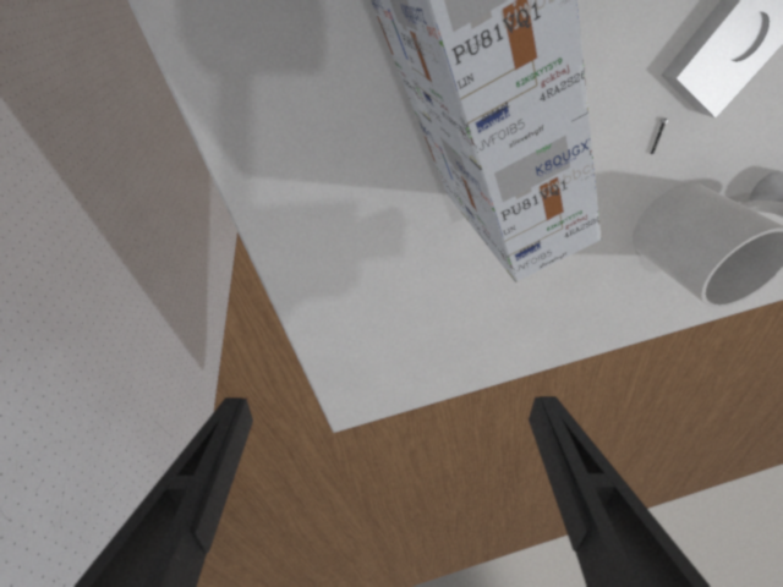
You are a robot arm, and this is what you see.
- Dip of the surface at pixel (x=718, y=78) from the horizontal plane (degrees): 0
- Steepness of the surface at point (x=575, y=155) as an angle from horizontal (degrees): 0
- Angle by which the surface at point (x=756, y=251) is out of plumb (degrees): 0
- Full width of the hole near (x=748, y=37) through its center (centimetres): 2.7
